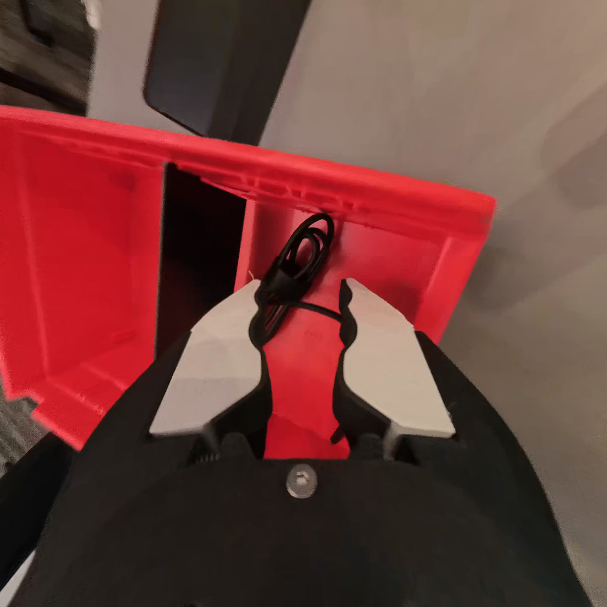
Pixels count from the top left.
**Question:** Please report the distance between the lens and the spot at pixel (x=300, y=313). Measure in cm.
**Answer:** 20.7 centimetres.

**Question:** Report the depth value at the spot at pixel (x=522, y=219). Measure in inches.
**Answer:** 5.7 inches.

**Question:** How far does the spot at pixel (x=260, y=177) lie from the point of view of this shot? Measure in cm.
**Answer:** 10.6 centimetres.

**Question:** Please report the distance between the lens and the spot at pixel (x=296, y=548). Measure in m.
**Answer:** 0.041 metres.

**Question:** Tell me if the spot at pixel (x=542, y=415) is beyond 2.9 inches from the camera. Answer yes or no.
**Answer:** Yes.

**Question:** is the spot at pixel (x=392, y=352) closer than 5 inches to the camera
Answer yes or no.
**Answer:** Yes.

